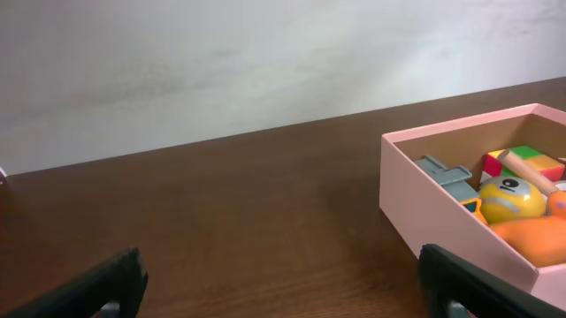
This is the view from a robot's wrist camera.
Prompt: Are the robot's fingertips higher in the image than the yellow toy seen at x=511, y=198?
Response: no

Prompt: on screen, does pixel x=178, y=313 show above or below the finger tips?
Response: below

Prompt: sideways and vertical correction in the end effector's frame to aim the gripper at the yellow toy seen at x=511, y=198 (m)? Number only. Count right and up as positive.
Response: [0.219, -0.081]

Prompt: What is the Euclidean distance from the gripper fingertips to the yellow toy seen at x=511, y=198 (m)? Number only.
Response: 0.282

